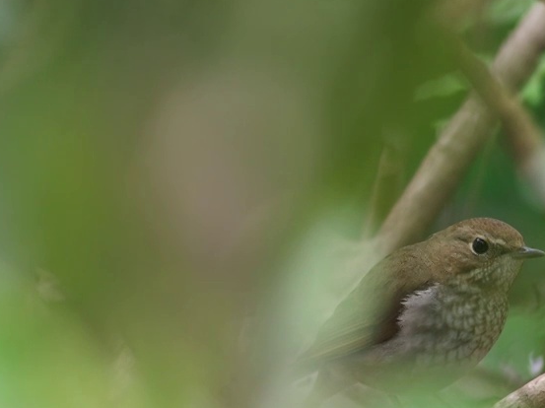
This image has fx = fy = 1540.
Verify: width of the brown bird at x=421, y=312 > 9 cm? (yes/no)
No
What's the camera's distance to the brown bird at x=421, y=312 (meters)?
0.468
